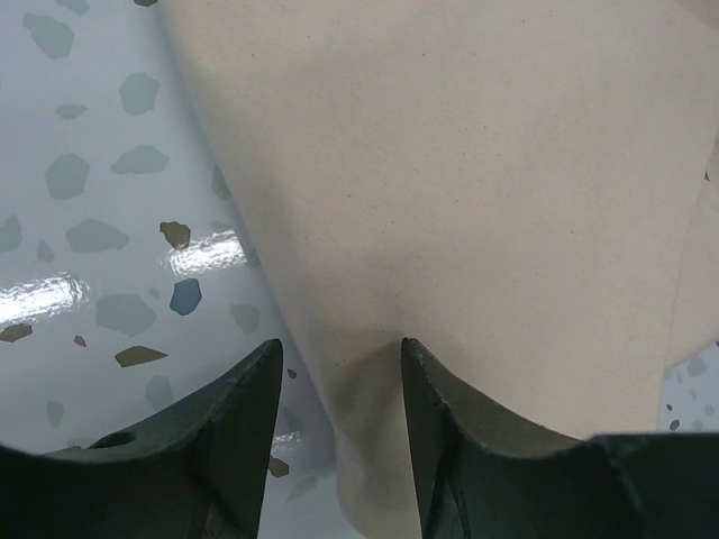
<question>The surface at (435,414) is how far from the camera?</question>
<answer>0.088 metres.</answer>
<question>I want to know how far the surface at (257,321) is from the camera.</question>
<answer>0.193 metres.</answer>
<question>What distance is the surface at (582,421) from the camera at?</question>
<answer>0.183 metres.</answer>
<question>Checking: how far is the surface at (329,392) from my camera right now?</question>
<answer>0.162 metres.</answer>
